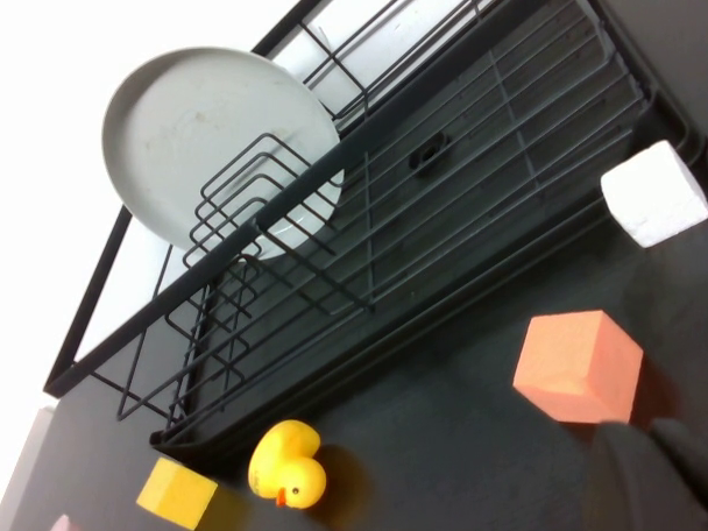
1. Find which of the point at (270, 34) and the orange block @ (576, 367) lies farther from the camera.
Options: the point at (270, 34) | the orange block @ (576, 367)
the point at (270, 34)
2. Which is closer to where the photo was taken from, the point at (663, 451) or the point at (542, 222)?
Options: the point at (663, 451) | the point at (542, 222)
the point at (663, 451)
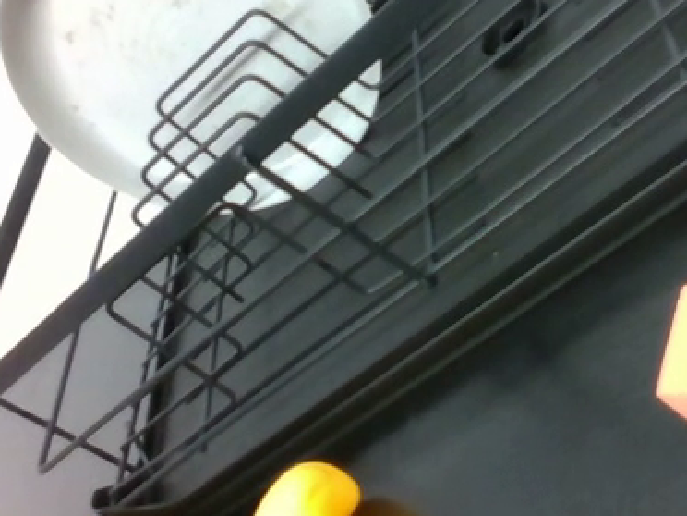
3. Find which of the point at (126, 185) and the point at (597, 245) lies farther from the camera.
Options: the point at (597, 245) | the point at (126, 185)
the point at (126, 185)
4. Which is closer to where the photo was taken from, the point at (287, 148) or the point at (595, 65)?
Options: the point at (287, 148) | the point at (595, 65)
the point at (595, 65)
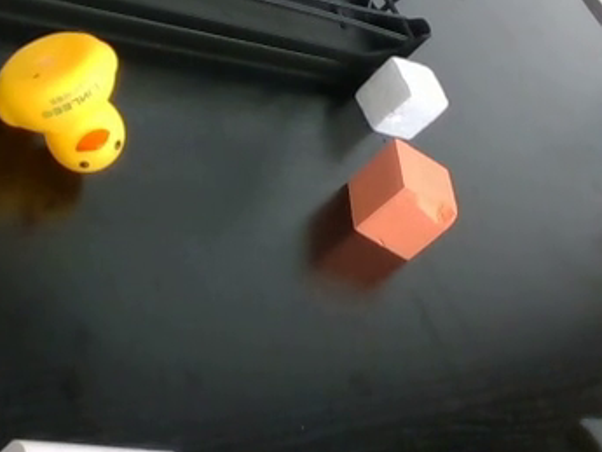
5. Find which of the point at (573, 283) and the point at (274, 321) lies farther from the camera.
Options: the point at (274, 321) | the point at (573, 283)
the point at (573, 283)
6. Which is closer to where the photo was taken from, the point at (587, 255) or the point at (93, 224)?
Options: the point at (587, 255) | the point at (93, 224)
the point at (93, 224)
